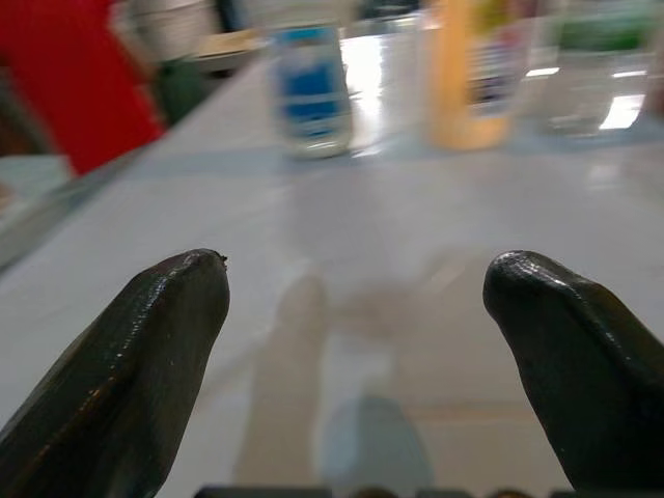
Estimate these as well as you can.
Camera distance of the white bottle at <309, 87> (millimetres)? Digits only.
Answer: 266
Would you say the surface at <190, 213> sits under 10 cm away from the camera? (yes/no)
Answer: No
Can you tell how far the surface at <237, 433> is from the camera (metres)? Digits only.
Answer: 0.138
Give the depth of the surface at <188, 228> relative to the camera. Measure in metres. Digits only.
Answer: 0.244
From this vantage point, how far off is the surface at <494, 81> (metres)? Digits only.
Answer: 0.249
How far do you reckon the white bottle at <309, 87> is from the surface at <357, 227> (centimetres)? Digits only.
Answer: 10.4
